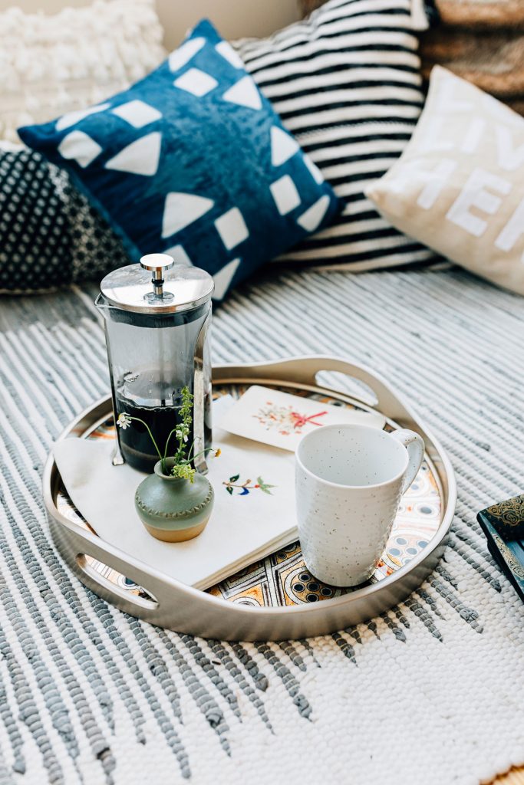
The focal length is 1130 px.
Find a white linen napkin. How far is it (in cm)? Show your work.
Location: (227, 523)
Opposite edges: (67, 491), (295, 517)
Size in the image = √((295 − 67)² + (517 − 491)²) = 229 px
Physical size ≈ 21.5 cm
Depth = focal length × physical size / size in the image = 1130 × 21.5 / 229 = 106.1 cm
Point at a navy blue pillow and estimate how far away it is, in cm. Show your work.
Location: (193, 165)
Opposite edges: (19, 129), (325, 224)
Size in the image = √((325 − 19)² + (224 − 129)²) = 320 px
Physical size ≈ 42.7 cm
Depth = focal length × physical size / size in the image = 1130 × 42.7 / 320 = 150.8 cm
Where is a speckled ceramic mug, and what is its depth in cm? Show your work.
Location: (350, 497)
Opposite edges: (325, 582), (372, 428)
Size in the image = √((372 − 325)² + (582 − 428)²) = 161 px
Physical size ≈ 13.8 cm
Depth = focal length × physical size / size in the image = 1130 × 13.8 / 161 = 96.9 cm
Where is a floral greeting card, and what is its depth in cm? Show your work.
Location: (287, 418)
Opposite edges: (222, 416), (383, 418)
Size in the image = √((383 − 222)² + (418 − 416)²) = 161 px
Physical size ≈ 16.9 cm
Depth = focal length × physical size / size in the image = 1130 × 16.9 / 161 = 118.6 cm
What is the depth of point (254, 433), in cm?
116.1
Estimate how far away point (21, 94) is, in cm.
161.7
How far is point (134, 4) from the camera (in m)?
1.722
